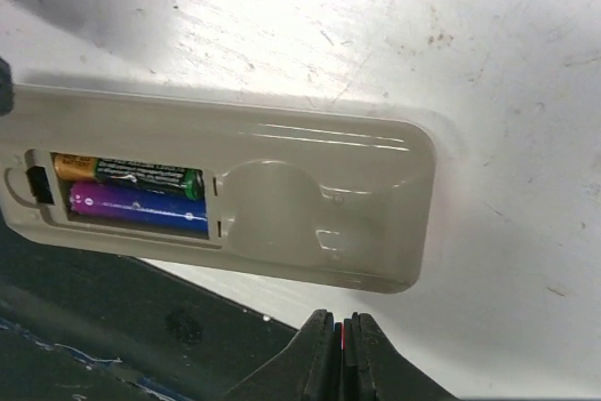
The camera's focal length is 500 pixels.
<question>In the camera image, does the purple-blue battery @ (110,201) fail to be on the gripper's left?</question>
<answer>no</answer>
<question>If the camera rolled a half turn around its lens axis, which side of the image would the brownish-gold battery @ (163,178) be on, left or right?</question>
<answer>right</answer>
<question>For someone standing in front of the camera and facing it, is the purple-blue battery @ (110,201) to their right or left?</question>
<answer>right</answer>
